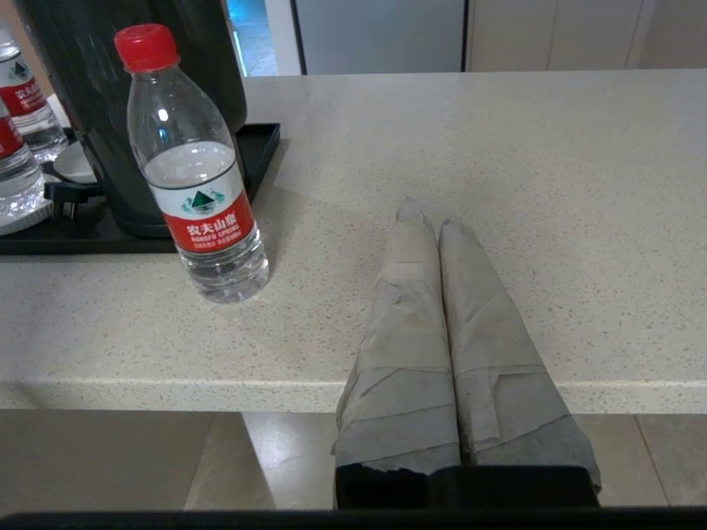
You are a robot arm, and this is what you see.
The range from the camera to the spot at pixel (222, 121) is 32.5 cm.
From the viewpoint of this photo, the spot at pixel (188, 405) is 36.1 cm away.
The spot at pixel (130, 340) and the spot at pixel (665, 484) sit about 121.5 cm from each other.
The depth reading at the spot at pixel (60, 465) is 73.6 cm.
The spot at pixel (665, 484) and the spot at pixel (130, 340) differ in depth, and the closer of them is the spot at pixel (130, 340).
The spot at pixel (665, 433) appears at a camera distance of 112.2 cm.
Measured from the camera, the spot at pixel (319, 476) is 110.8 cm away.
